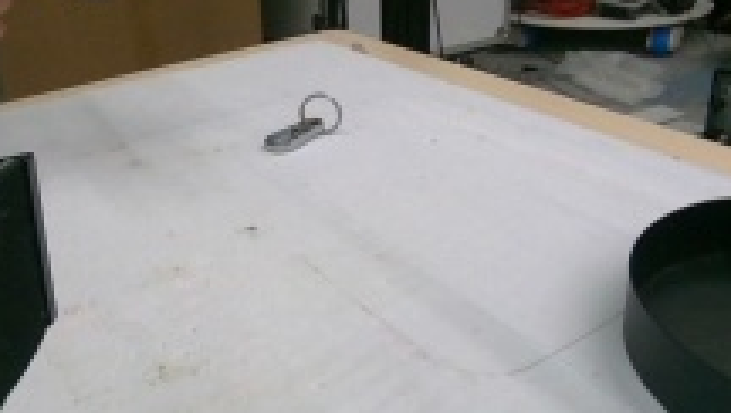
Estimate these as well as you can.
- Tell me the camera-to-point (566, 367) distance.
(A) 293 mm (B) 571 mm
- A
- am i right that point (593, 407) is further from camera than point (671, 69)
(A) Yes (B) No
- B
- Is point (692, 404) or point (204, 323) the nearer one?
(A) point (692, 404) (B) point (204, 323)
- A
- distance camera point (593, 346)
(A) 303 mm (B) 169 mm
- A
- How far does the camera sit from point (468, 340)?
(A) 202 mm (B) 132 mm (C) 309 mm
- C
